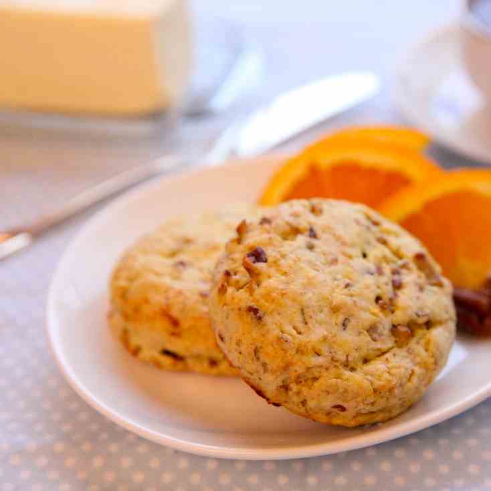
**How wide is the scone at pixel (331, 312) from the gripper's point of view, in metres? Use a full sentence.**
The span of the scone at pixel (331, 312) from edge to edge is 0.071 metres.

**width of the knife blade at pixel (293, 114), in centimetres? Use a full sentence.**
The span of the knife blade at pixel (293, 114) from edge to edge is 1.9 centimetres.

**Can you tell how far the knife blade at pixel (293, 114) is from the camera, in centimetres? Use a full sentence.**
The distance between the lens and the knife blade at pixel (293, 114) is 49.1 centimetres.

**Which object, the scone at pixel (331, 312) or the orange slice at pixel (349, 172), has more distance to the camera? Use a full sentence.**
Seen from the camera, of the scone at pixel (331, 312) and the orange slice at pixel (349, 172) the further one is the orange slice.

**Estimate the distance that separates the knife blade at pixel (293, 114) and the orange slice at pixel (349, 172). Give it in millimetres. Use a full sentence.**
From the knife blade at pixel (293, 114) to the orange slice at pixel (349, 172) it is 98 millimetres.

